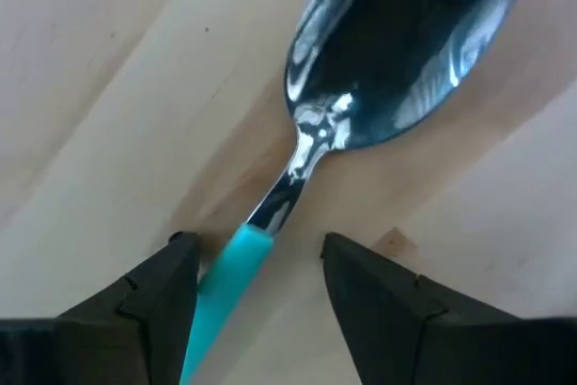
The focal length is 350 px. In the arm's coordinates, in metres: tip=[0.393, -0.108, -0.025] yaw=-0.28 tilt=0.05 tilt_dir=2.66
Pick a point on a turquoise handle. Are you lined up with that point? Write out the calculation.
Turquoise handle: pixel (225, 281)
Where the gripper would land: (270, 251)
Error right in the picture ~ -0.013 m
Error up in the picture ~ 0.001 m
Picture right, in the arm's axes = (cos(yaw), sin(yaw)) = (cos(-0.28), sin(-0.28)) = (0.961, -0.276)
Picture up, in the arm's axes = (-sin(yaw), cos(yaw)) = (0.276, 0.961)
Move = error right * picture right + error up * picture up = -0.013 * (0.961, -0.276) + 0.001 * (0.276, 0.961) = (-0.012, 0.005) m
Target = tip + move = (0.393, -0.108) + (-0.012, 0.005) = (0.381, -0.103) m
Length of the move = sqrt((-0.012)**2 + 0.005**2) = 0.013 m
Lined up (within 0.02 m)? 0.013 < 0.02, so yes
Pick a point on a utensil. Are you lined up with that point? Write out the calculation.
Utensil: pixel (385, 54)
Where the gripper would land: (270, 251)
Error right in the picture ~ 0.023 m
Error up in the picture ~ 0.058 m
Picture right, in the arm's axes = (cos(yaw), sin(yaw)) = (cos(-0.28), sin(-0.28)) = (0.961, -0.276)
Picture up, in the arm's axes = (-sin(yaw), cos(yaw)) = (0.276, 0.961)
Move = error right * picture right + error up * picture up = 0.023 * (0.961, -0.276) + 0.058 * (0.276, 0.961) = (0.038, 0.049) m
Target = tip + move = (0.393, -0.108) + (0.038, 0.049) = (0.431, -0.059) m
Length of the move = sqrt(0.038**2 + 0.049**2) = 0.062 m
Lined up (within 0.02 m)? 0.062 >= 0.02, so no
